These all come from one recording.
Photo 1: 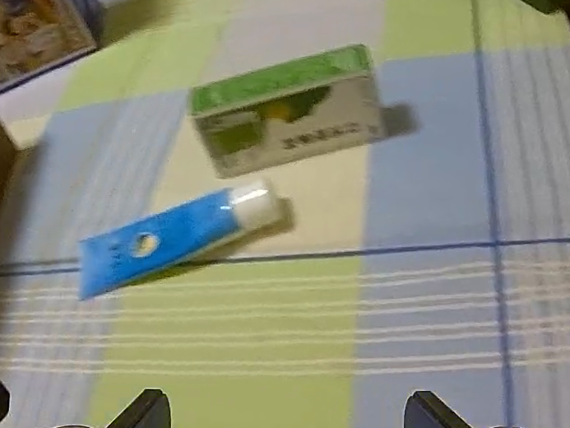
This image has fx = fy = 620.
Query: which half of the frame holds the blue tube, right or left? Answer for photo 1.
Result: left
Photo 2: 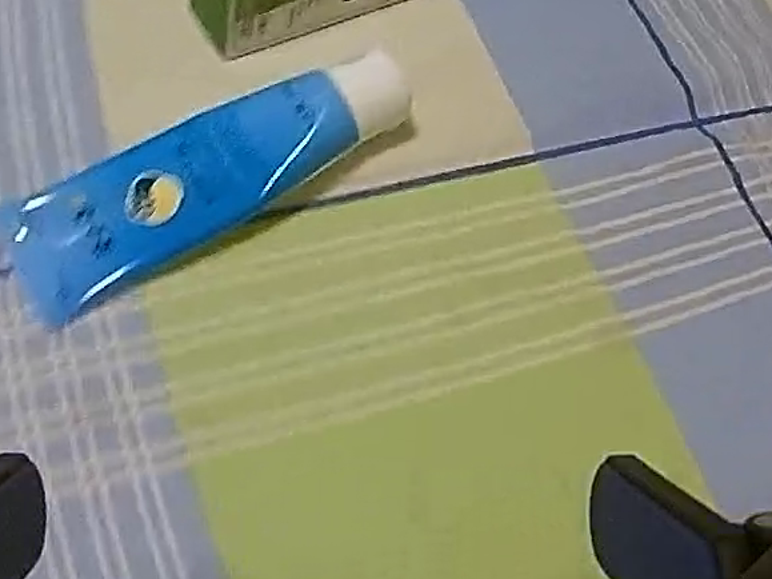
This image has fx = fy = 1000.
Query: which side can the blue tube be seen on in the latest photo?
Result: left
